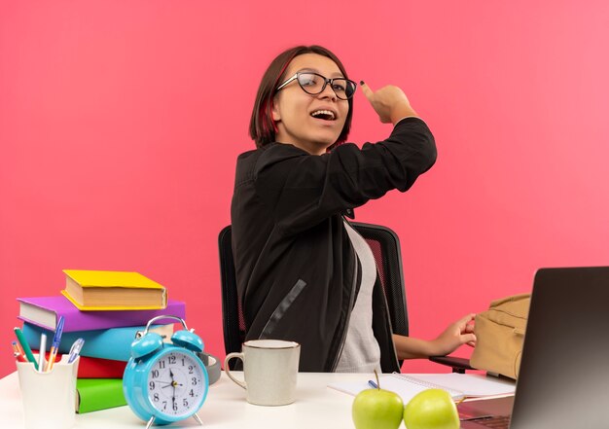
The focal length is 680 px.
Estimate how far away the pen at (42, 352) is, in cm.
90.5
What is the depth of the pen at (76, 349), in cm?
92.3
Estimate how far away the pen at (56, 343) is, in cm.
93.5
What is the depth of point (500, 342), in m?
1.31
